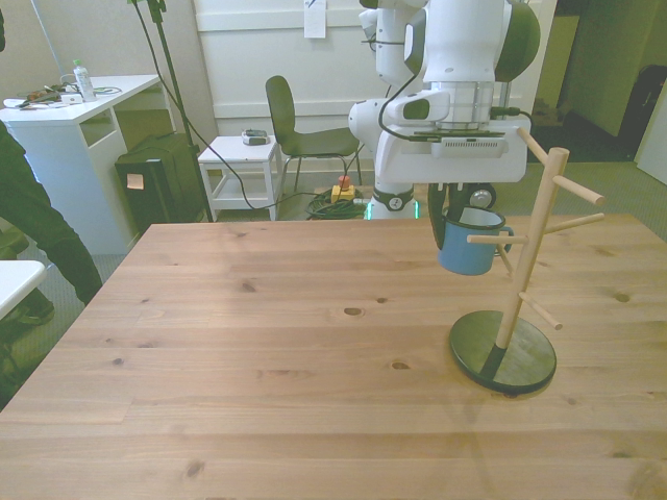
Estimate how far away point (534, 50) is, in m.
0.552
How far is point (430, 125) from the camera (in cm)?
51.2
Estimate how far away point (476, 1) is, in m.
0.449
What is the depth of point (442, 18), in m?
0.467
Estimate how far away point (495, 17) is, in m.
0.461
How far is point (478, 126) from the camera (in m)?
0.524
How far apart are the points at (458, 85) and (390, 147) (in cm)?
10.5
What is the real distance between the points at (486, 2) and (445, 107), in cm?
11.4
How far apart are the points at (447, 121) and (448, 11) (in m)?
0.118
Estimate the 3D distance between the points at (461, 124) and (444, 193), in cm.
9.4
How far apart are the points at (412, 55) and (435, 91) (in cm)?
8.1
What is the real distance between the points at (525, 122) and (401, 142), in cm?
16.6
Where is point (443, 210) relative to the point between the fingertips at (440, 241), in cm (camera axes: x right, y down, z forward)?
-0.3, -4.2, -2.9
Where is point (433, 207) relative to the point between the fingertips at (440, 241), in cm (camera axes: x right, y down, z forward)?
-1.7, -4.6, -2.6
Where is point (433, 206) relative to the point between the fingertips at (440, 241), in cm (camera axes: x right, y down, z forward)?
-1.7, -4.8, -2.7
